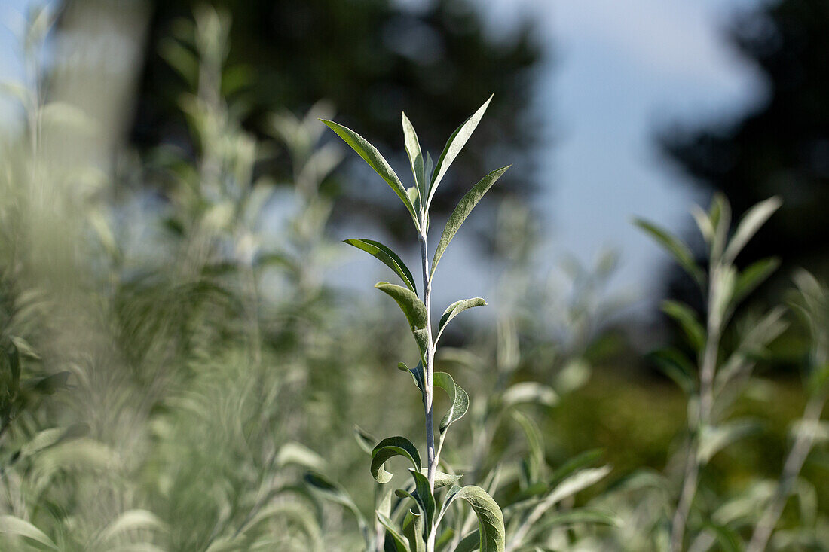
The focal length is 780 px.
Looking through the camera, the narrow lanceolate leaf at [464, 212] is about 13.4 in away.
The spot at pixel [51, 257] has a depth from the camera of 12.0 in.
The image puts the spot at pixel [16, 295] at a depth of 12.4 in.
